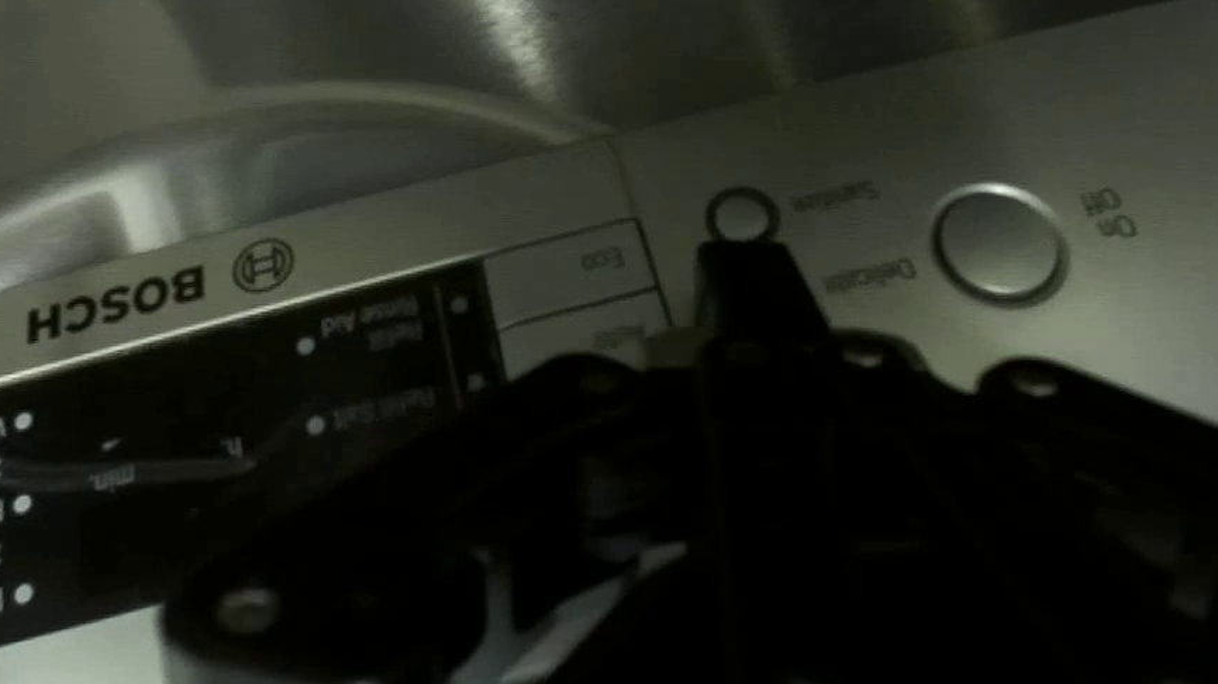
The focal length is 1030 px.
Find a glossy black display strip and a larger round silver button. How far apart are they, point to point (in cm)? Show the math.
Glossy black display strip: at (121, 484), depth ≈ 17.7 cm
Larger round silver button: at (999, 241), depth ≈ 18.1 cm
Gap in the image plane ≈ 15.8 cm
Depth gap = 18.1 - 17.7 = 0.4 cm
Distance = sqrt(gap in the image plane^2 + depth gap^2) = sqrt(15.8^2 + 0.4^2) = 15.8 cm
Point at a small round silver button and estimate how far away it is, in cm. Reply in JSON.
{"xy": [741, 216], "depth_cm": 18.7}
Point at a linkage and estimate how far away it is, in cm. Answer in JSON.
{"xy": [403, 497], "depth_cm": 9.9}
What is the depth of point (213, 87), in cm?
24.8
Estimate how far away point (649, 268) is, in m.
0.185
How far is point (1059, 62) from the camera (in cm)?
19.8
